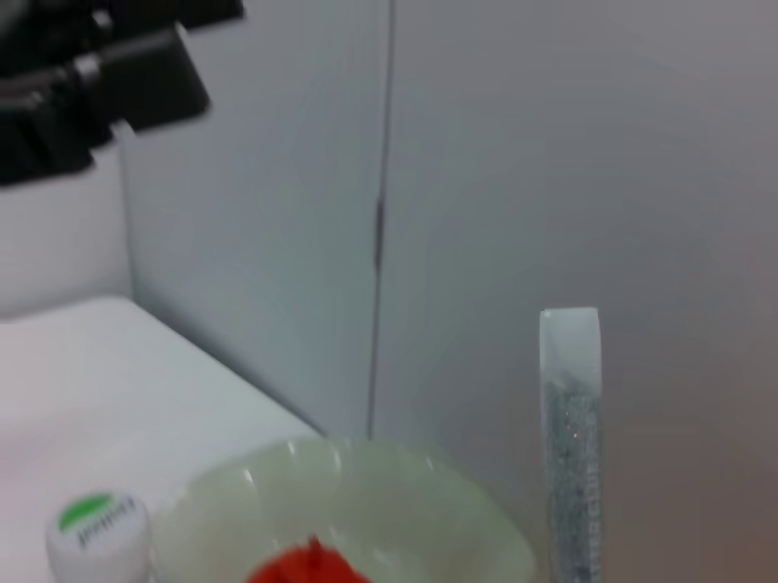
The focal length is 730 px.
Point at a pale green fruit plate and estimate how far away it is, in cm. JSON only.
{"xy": [409, 521], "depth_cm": 47.7}
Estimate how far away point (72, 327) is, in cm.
73.1
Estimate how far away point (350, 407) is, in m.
0.567
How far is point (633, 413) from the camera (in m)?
0.384
